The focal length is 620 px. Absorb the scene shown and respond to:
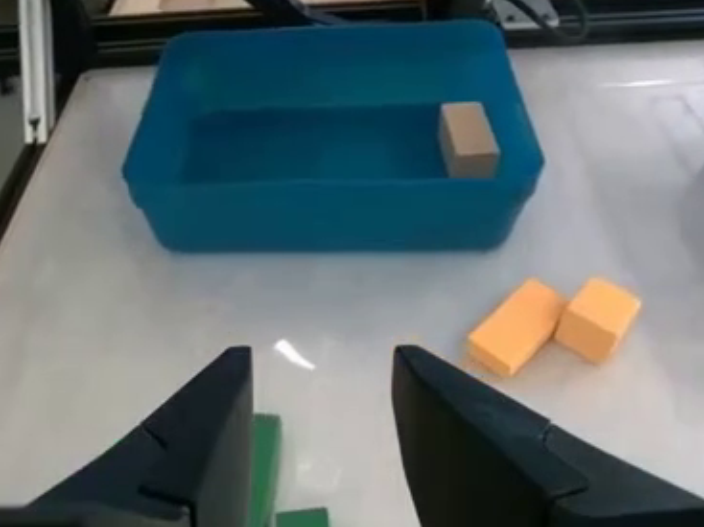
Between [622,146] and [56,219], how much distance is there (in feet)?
1.380

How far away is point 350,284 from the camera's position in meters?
0.398

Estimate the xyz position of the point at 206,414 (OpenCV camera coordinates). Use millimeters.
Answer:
(-18, 19, 76)

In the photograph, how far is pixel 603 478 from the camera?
6.7 cm

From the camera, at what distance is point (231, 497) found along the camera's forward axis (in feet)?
0.255

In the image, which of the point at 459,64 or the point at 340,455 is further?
the point at 459,64

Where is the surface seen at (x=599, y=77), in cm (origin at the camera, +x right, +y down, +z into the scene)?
(20.4, -15.5, 54.8)

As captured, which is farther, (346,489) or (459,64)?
(459,64)

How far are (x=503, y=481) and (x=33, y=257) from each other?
0.419 metres

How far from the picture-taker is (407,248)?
392mm

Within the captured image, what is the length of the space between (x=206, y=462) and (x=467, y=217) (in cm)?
32.4

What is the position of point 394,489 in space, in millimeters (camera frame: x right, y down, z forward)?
(20, 111, 310)

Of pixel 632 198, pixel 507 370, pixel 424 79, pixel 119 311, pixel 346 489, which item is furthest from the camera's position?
pixel 424 79

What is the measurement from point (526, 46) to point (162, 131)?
342 millimetres

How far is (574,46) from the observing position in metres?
0.584

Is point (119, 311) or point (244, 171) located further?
point (244, 171)

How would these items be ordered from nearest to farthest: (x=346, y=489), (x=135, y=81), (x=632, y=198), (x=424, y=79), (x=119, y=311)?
(x=346, y=489) < (x=119, y=311) < (x=632, y=198) < (x=424, y=79) < (x=135, y=81)

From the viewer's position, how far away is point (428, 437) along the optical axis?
9.2 cm

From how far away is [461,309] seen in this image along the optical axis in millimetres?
385

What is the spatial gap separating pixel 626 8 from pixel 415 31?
0.248 meters

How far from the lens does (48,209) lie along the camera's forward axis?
44.6 cm

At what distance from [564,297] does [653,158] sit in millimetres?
157

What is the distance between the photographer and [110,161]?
1.590 ft
